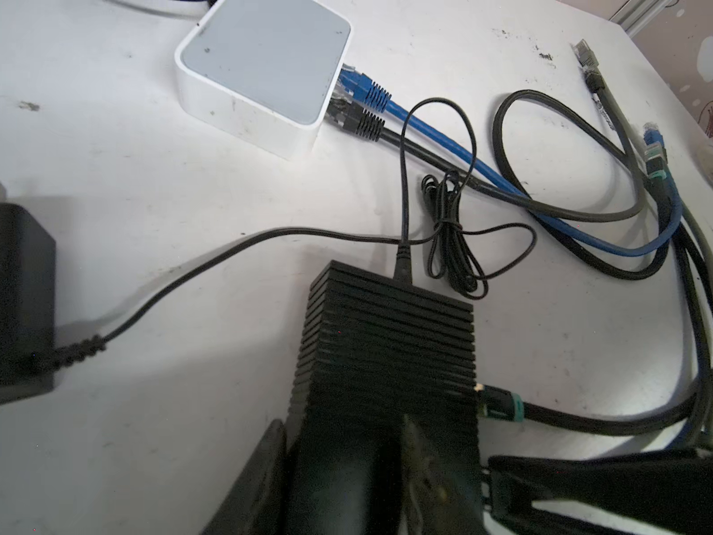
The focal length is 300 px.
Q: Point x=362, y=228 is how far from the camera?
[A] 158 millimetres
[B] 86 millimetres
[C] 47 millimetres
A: [A]
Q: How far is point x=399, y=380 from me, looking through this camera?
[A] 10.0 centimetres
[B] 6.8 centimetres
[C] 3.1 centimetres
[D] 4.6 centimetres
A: [A]
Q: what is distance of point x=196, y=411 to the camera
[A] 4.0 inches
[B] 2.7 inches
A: [A]
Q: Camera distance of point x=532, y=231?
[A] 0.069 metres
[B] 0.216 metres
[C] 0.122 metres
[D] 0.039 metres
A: [B]
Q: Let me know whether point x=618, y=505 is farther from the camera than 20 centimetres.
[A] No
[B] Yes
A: [A]
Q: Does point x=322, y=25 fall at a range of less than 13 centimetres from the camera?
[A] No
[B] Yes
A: [A]
